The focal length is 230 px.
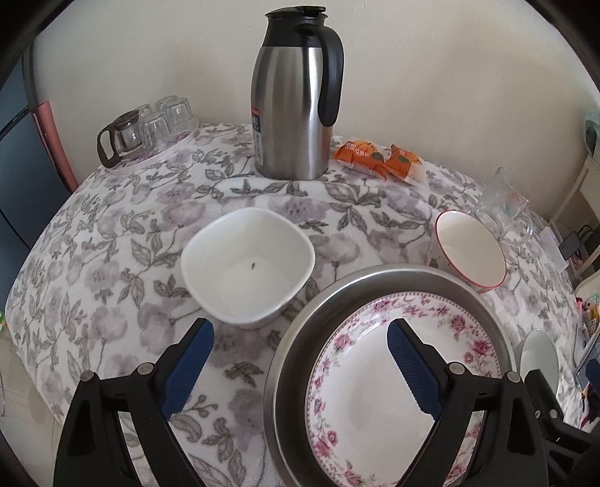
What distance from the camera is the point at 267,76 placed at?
230 mm

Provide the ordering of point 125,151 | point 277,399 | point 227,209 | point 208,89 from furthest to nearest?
point 208,89
point 125,151
point 227,209
point 277,399

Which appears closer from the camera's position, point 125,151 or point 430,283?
point 430,283

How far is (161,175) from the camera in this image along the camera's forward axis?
1.211 ft

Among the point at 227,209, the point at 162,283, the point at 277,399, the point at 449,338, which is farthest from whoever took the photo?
the point at 227,209

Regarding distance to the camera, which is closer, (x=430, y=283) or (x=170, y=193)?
(x=430, y=283)

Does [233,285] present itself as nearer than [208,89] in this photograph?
Yes

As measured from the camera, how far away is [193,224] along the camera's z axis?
0.941ft

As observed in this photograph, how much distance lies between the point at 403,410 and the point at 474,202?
0.418 meters

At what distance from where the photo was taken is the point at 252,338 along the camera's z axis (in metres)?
0.211

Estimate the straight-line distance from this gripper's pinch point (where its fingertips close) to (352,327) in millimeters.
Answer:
61

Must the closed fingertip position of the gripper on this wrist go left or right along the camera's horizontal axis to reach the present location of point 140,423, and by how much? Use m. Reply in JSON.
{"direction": "left", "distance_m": 0.045}

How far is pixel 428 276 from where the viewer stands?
0.629 ft

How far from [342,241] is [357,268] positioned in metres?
0.041

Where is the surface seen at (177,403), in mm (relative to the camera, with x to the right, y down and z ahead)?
(-44, 53, 63)

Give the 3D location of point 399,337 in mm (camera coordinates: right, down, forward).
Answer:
(46, 36, 94)

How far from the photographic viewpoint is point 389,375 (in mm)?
169

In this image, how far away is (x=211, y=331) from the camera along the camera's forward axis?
4.03 inches

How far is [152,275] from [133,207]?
168 millimetres

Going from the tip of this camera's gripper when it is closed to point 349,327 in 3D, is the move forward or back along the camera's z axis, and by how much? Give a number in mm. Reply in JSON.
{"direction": "forward", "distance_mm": 39}

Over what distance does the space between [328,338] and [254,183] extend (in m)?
0.265

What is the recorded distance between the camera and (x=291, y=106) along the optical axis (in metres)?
0.255

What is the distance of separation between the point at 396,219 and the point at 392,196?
3.8 cm

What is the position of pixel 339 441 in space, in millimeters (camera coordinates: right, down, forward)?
(30, 136, 129)

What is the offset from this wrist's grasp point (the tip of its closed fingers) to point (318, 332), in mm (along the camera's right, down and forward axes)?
(15, 20, 33)

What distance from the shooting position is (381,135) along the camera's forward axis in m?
0.457

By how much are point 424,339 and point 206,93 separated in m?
0.675
